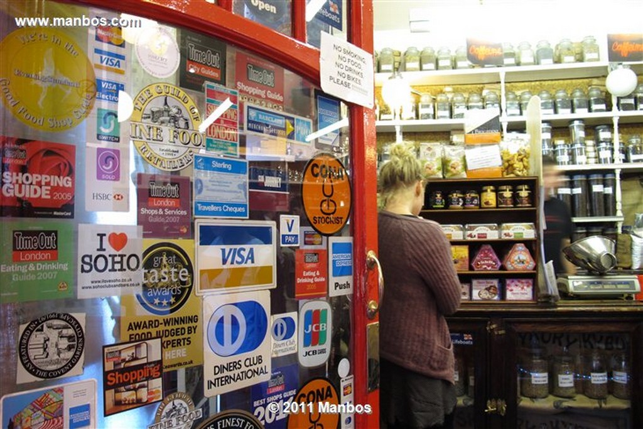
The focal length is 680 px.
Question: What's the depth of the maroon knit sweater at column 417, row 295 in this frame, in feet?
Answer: 8.4

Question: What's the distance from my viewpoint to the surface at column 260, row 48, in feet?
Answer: 6.0

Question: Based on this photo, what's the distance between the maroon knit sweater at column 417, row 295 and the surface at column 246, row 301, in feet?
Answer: 3.1

